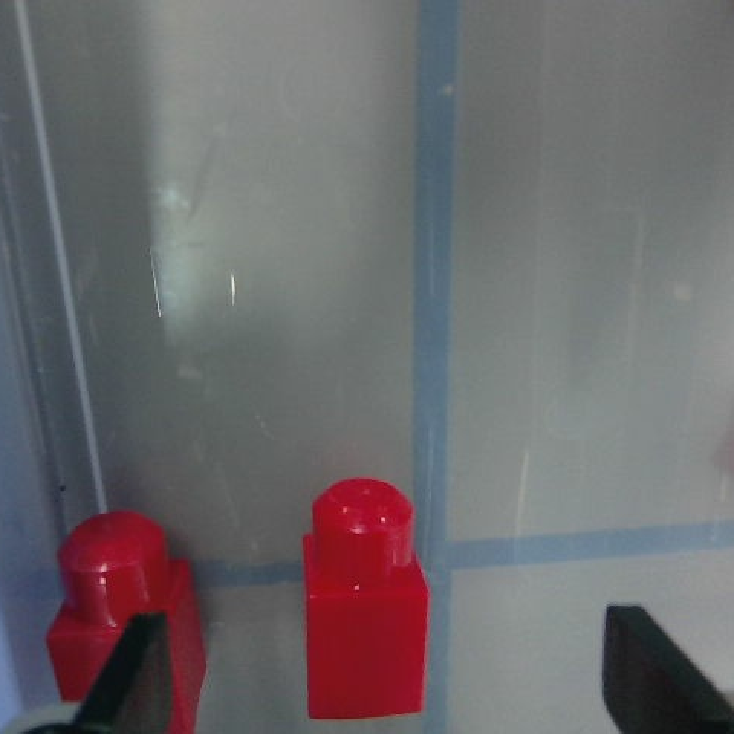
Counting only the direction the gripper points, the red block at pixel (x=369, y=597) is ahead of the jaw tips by 1.6 centimeters.
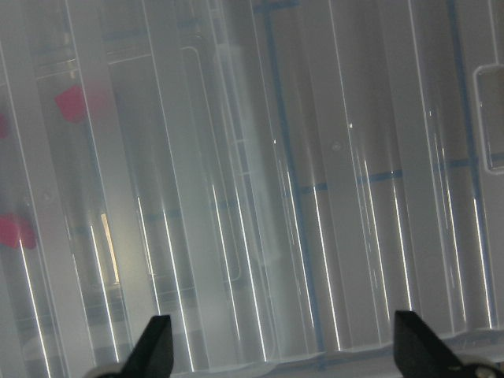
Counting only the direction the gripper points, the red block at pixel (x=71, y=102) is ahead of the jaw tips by 32.4 centimeters.
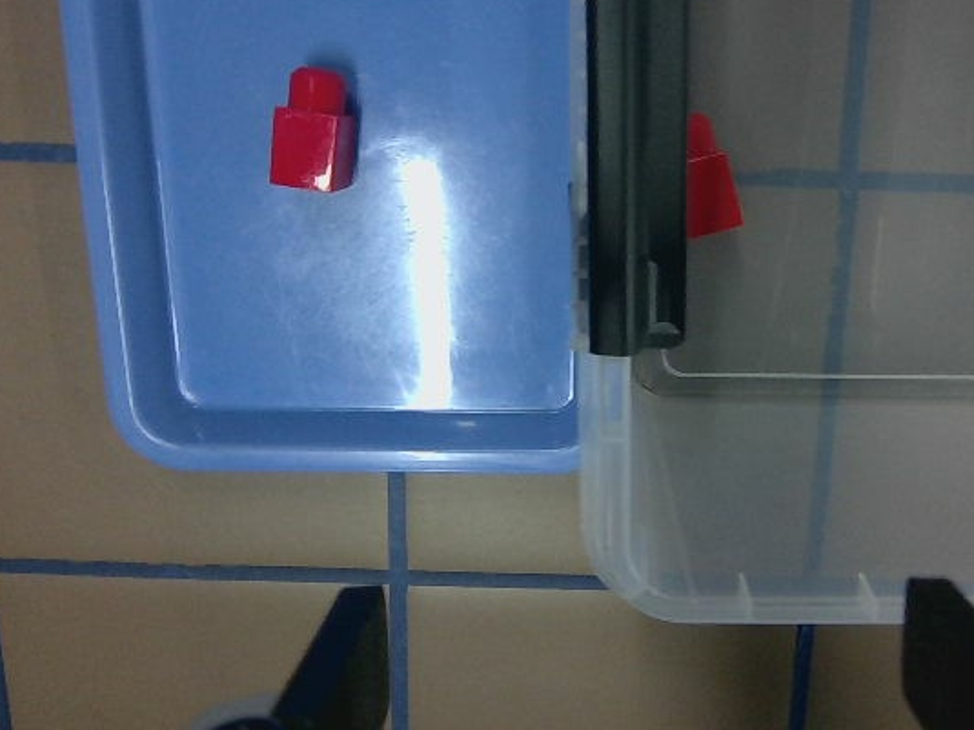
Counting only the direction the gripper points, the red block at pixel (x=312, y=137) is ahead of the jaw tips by 25.9 centimeters.
